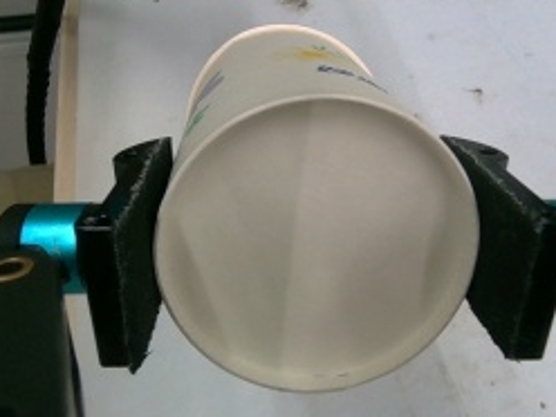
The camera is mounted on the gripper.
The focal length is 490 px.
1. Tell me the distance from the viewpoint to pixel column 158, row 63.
33.8 cm.
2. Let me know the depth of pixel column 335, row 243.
8.1 cm.
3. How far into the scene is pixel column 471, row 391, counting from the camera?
21.6 cm.
